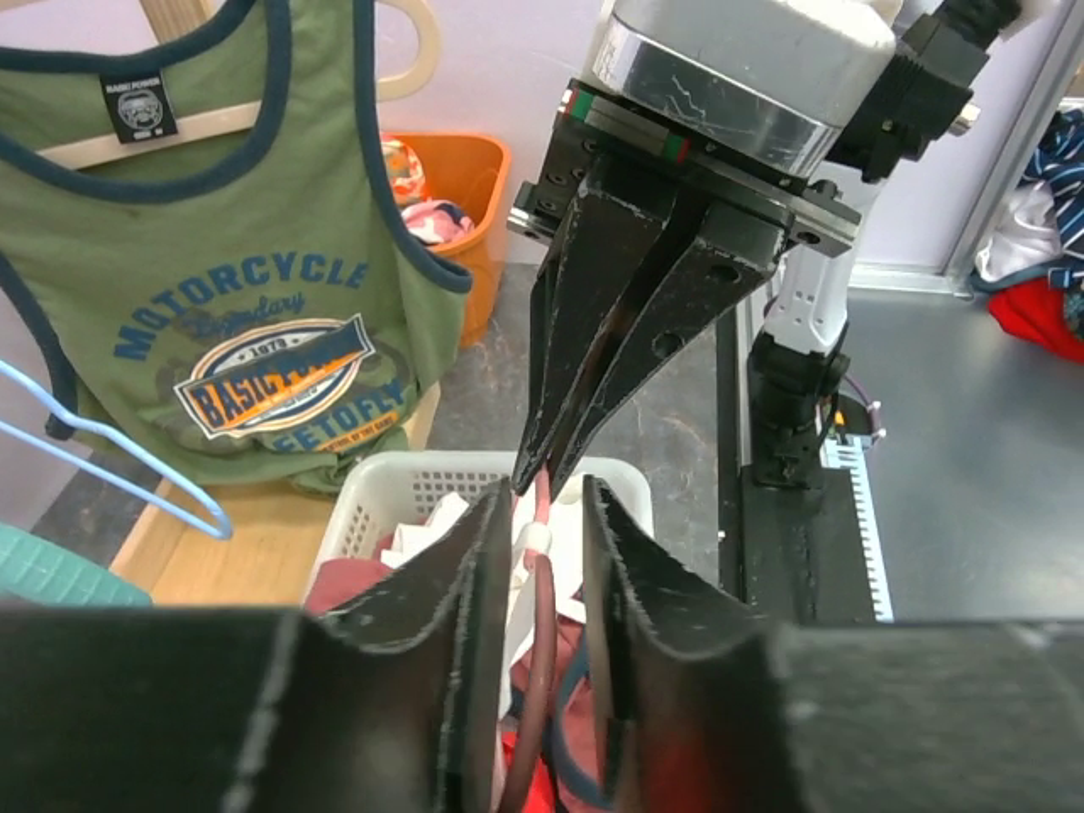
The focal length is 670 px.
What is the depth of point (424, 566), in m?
0.094
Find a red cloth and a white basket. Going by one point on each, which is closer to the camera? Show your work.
Red cloth: pixel (1028, 312), depth ≈ 81.1 cm
White basket: pixel (393, 490), depth ≈ 60.7 cm
Depths: 60.7 < 81.1
Answer: white basket
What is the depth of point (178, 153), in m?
0.477
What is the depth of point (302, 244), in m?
0.554
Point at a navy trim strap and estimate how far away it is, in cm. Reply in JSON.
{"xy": [442, 271], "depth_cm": 60.7}
